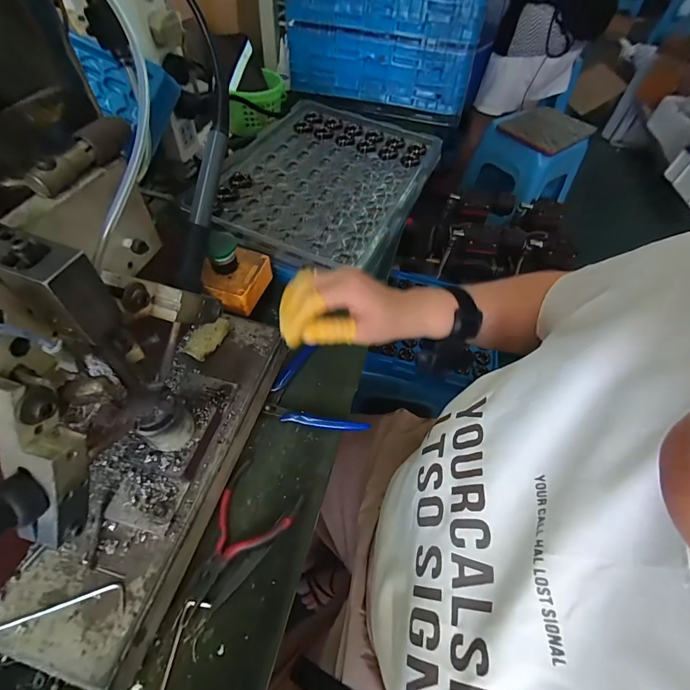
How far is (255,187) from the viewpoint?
53.2cm

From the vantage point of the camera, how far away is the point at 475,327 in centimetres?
40.1

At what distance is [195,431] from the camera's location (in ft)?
0.954

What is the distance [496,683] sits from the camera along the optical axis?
7.76 inches

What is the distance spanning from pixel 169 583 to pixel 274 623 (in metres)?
0.088

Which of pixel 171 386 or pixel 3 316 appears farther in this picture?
pixel 171 386

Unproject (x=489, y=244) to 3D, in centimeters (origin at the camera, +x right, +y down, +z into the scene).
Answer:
(35.1, -24.5, 89.7)

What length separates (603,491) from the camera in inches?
7.58

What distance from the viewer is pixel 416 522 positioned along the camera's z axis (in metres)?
0.296

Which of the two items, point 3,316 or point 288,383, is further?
point 288,383

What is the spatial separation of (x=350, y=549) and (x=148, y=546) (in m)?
0.322

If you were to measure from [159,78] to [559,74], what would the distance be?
161.9cm

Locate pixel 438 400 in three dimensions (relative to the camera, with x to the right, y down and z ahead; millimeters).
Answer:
(198, 118, 783)

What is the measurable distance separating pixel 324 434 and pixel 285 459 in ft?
0.147

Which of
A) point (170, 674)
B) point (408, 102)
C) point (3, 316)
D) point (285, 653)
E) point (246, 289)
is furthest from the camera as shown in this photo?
point (408, 102)

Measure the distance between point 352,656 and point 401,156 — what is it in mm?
683

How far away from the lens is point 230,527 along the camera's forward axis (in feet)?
1.059

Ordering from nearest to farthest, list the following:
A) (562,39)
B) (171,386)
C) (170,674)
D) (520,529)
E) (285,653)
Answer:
(520,529) < (170,674) < (171,386) < (285,653) < (562,39)

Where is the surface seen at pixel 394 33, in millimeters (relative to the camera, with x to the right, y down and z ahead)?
(91, -579, 685)

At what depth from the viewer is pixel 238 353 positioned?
367 millimetres

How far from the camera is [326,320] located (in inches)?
12.90

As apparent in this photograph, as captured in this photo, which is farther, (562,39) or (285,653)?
(562,39)

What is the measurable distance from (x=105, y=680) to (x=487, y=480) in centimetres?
27.2
